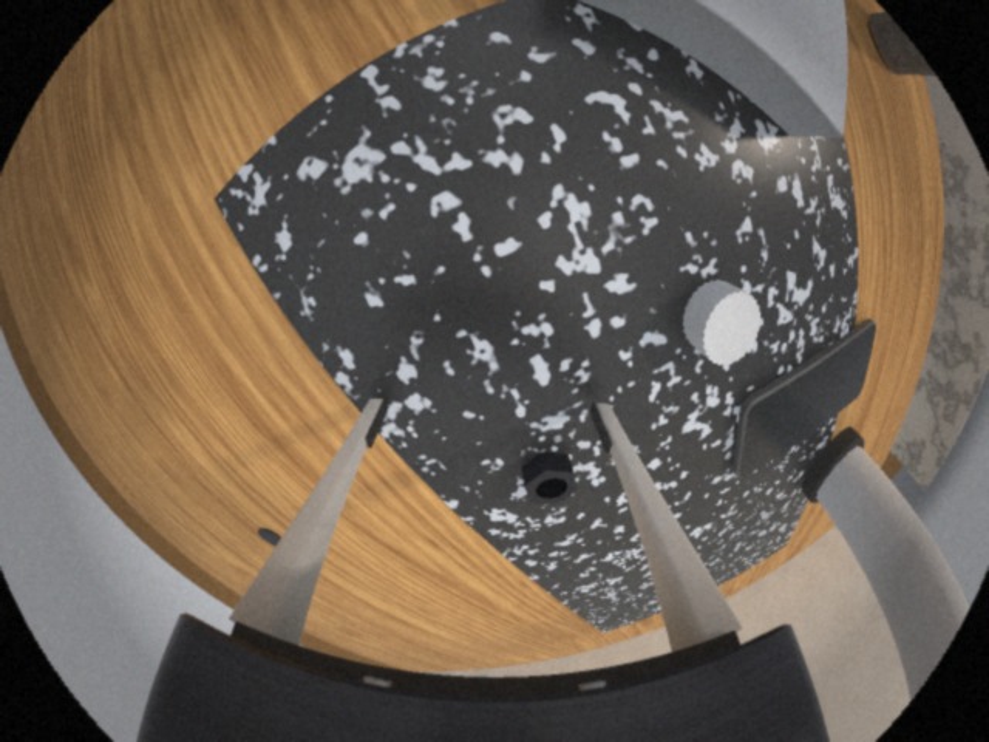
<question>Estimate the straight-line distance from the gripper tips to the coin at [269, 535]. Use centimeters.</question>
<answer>23.1 centimeters</answer>
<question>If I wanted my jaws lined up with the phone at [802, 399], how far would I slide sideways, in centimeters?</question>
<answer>Right: 20.6 centimeters</answer>
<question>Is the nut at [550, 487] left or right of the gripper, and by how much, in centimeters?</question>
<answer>Right: 3.3 centimeters</answer>
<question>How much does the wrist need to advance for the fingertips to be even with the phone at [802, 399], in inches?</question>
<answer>0.2 inches</answer>
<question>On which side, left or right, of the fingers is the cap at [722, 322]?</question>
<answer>Right</answer>
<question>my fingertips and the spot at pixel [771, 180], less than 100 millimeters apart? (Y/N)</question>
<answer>N</answer>
